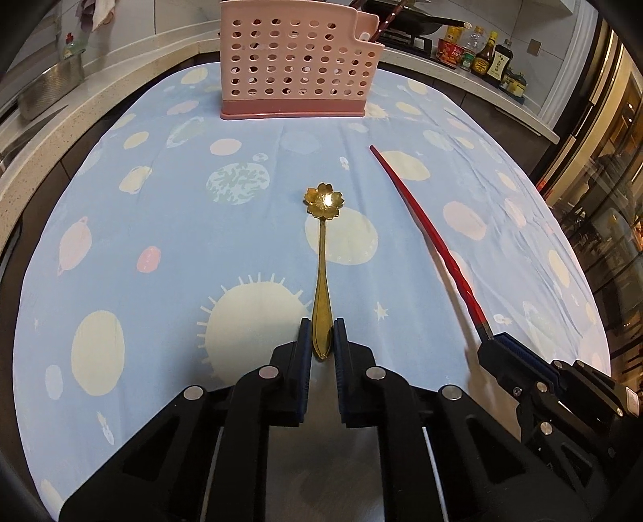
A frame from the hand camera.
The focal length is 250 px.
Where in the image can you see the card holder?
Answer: Not in the image
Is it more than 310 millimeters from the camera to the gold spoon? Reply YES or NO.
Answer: NO
